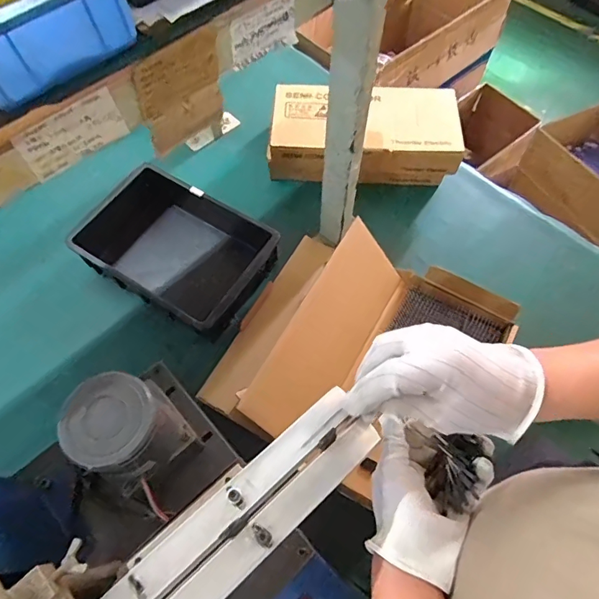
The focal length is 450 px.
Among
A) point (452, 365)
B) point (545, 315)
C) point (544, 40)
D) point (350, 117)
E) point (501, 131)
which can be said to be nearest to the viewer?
point (452, 365)

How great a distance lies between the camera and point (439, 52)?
133.7 centimetres

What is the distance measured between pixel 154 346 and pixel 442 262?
0.516 metres

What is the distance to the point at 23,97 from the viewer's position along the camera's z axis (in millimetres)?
320

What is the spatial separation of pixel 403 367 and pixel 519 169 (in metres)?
1.209

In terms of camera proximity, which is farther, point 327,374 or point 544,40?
point 544,40

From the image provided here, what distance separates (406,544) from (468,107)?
1.756 m

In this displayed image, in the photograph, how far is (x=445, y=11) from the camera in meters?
1.586

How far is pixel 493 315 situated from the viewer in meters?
0.695

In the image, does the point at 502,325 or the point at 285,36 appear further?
the point at 502,325

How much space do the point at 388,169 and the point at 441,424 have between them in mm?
581

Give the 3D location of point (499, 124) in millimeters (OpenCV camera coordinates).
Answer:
(763, -668, 1708)

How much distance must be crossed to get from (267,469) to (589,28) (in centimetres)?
280.6

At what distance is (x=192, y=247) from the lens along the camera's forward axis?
2.656 feet

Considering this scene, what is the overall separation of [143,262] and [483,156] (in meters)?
1.546

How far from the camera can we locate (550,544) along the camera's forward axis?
0.945ft

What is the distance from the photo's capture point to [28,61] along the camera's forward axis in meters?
0.310

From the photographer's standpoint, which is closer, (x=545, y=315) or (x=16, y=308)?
(x=545, y=315)

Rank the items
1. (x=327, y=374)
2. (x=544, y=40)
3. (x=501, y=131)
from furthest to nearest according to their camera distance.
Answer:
1. (x=544, y=40)
2. (x=501, y=131)
3. (x=327, y=374)

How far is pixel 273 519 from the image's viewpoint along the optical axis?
0.324 metres

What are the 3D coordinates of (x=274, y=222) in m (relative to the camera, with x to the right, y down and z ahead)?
(-0.054, -0.166, 0.957)

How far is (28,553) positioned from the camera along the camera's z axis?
364 millimetres

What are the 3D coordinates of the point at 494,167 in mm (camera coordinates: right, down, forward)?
(714, -483, 1634)
